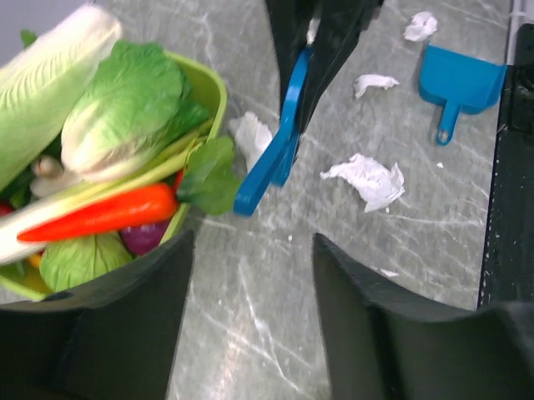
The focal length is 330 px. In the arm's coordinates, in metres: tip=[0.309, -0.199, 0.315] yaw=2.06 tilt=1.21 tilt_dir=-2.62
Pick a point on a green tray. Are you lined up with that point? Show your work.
Green tray: pixel (21, 278)
Where the gripper would land if it went straight down: (280, 287)
Gap right in the picture ≈ -0.314 m
Gap up in the picture ≈ 0.002 m
Picture right, in the arm's axes = (cos(yaw), sin(yaw)) = (cos(2.06), sin(2.06)) = (-0.470, 0.883)
Picture up, in the arm's axes = (-sin(yaw), cos(yaw)) = (-0.883, -0.470)
Move = gap right × picture right + gap up × picture up = -0.314 × (-0.470, 0.883) + 0.002 × (-0.883, -0.470) = (0.146, -0.278) m
Goal = tip + move = (0.309, -0.199) + (0.146, -0.278) = (0.455, -0.477) m
Distance to move = √(0.146² + (-0.278)²) = 0.314 m
Lined up (within 0.02 m)? 0.314 ≥ 0.02, so no
